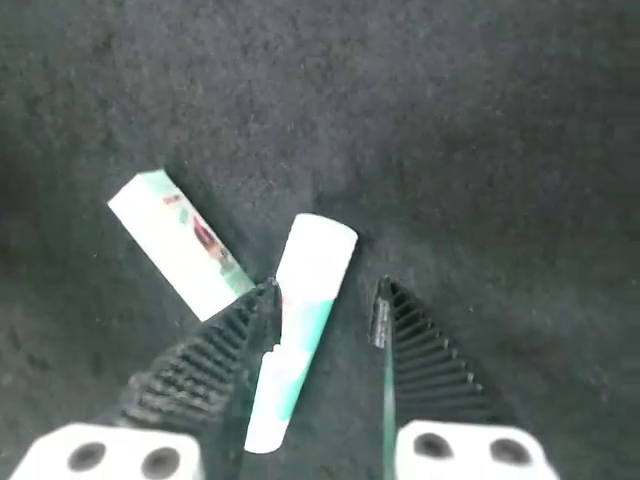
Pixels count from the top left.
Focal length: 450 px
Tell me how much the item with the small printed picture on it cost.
I can't tell its price from the photo.
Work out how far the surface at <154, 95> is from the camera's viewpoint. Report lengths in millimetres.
154mm
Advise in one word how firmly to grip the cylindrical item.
Gently
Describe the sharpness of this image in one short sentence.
The image is somewhat soft and grainy.
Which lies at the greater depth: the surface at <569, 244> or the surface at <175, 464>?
the surface at <569, 244>
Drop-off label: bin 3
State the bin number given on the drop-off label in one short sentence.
The label gives bin 3.
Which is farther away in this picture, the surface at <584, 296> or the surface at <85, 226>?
the surface at <85, 226>
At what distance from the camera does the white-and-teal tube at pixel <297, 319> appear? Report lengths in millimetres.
141mm
